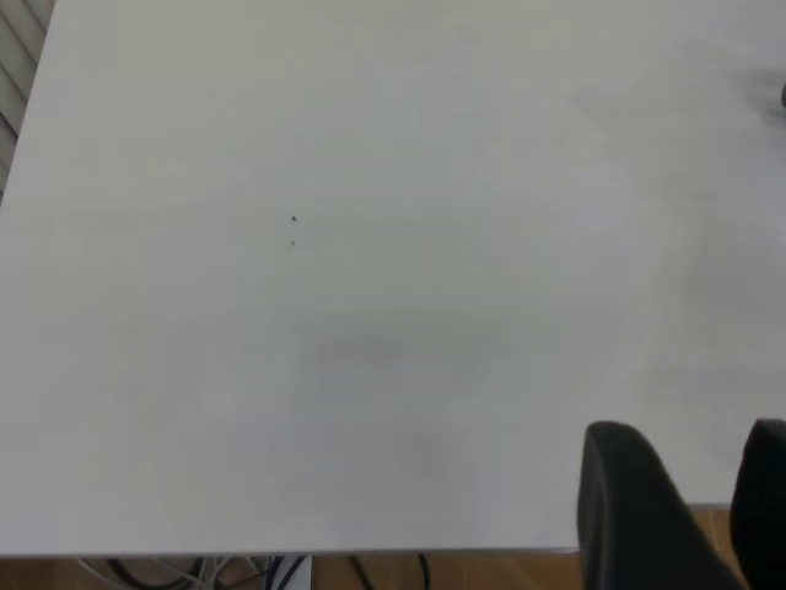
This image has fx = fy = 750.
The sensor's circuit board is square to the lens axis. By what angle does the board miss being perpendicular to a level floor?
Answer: roughly 64°
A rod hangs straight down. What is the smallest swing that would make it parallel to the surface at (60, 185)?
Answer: roughly 90°
